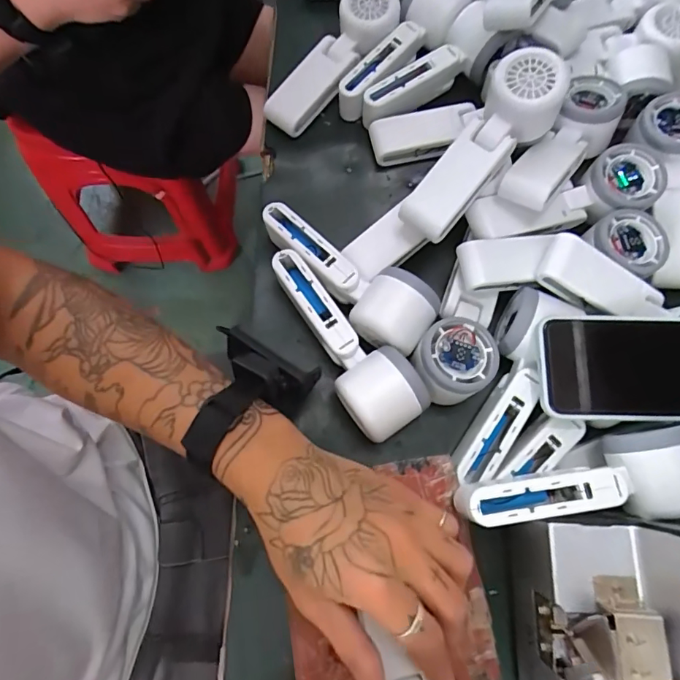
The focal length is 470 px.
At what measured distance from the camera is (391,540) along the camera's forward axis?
10.85 inches

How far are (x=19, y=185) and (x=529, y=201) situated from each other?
4.704ft

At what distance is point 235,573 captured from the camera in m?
0.372

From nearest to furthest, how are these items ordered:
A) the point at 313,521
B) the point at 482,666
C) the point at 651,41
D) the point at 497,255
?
the point at 313,521 → the point at 482,666 → the point at 497,255 → the point at 651,41

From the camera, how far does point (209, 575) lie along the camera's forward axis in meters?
0.510

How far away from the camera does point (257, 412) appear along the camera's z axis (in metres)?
0.318

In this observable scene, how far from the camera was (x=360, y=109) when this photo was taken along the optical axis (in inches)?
17.26

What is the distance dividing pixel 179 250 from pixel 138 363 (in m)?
0.767

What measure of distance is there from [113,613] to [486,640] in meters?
0.301

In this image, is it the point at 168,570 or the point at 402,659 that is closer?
the point at 402,659

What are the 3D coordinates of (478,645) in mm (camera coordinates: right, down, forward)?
(90, 198, 322)

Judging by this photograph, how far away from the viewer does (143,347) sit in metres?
0.324

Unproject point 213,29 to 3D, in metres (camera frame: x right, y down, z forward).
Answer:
(-0.156, -0.383, 0.561)

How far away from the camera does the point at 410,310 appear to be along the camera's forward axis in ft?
1.204

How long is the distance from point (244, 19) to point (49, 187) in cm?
48.7

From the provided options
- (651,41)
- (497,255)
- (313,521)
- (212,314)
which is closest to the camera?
(313,521)

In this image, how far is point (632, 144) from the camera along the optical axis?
0.399 m

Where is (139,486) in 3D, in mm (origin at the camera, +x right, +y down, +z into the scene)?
(-204, 148, 491)

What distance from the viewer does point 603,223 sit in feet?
1.245

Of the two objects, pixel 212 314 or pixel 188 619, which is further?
pixel 212 314

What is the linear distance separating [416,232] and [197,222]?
28.48 inches

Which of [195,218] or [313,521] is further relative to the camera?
[195,218]

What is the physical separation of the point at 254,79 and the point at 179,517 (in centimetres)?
65.3
